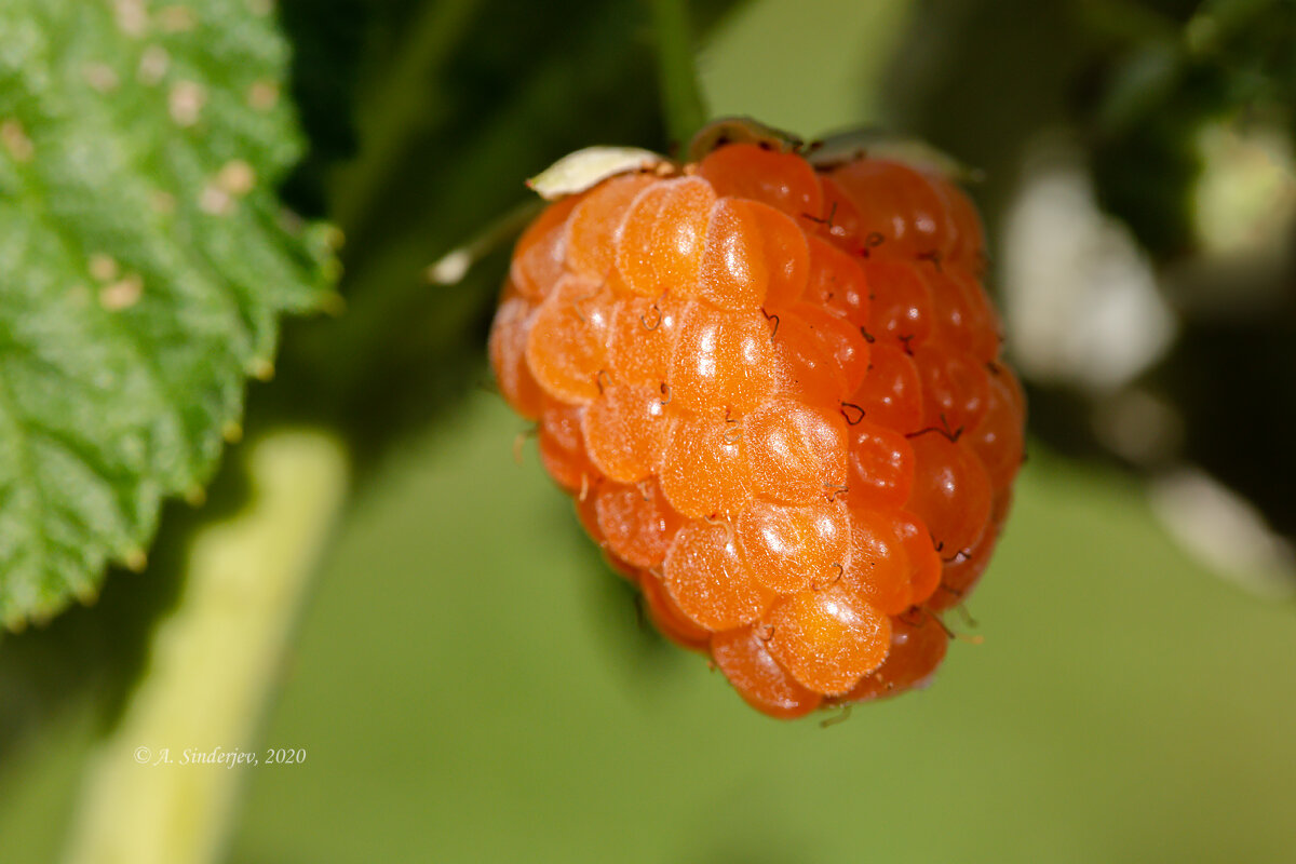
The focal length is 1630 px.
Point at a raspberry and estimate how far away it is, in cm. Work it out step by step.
Pixel: (773, 408)
Opposite edges: (642, 160), (921, 680)
Span in the image = sqrt((921 - 642)**2 + (680 - 160)**2) = 590 px
Physical span ~ 2.0 cm
Distance = focal length * physical span / span in the image = 1630 * 2.0 / 590 = 5.5 cm
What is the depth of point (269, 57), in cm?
5.8
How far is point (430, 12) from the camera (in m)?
0.067
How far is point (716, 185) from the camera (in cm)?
5.6
